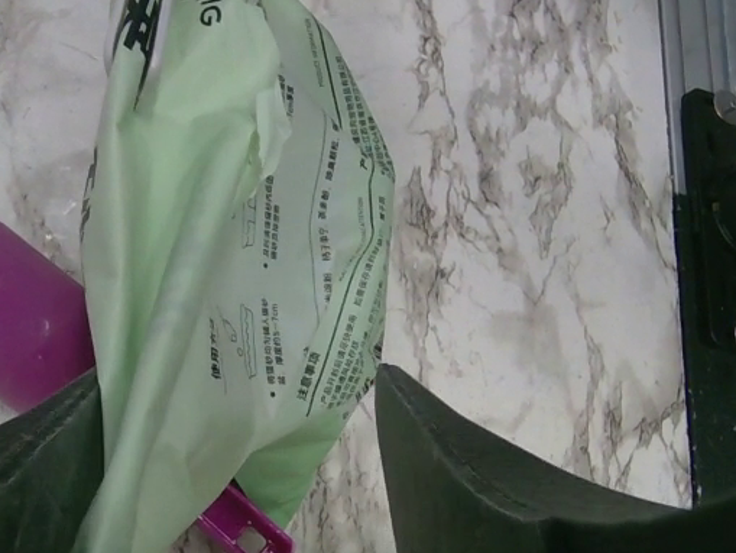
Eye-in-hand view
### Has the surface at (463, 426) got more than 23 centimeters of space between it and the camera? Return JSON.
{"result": false}

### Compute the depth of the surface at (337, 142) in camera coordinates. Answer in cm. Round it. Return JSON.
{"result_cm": 24}

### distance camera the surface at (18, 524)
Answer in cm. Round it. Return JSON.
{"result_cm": 8}

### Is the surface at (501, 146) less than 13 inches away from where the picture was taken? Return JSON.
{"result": false}

